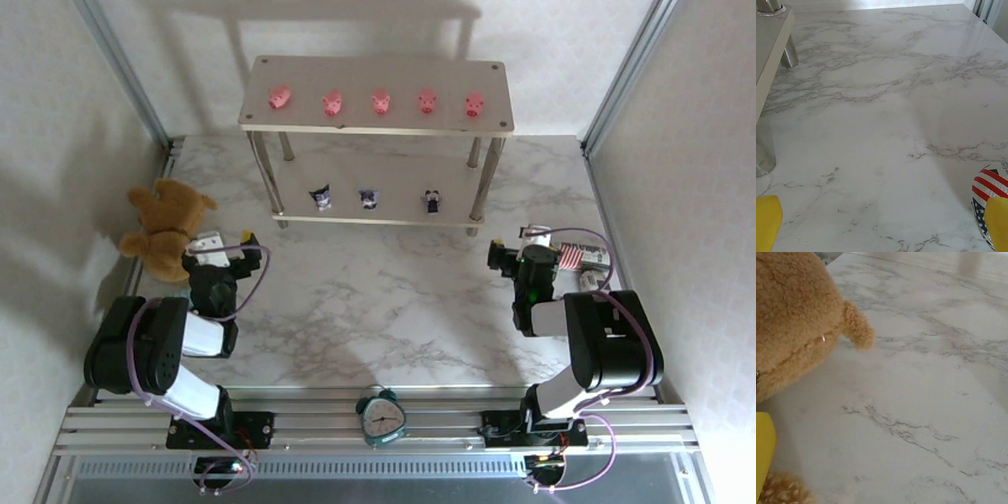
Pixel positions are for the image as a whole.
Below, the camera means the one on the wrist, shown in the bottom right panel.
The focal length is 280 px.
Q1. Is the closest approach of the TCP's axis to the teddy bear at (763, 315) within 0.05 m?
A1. nope

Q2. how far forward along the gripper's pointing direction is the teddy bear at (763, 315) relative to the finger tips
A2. 0.096 m

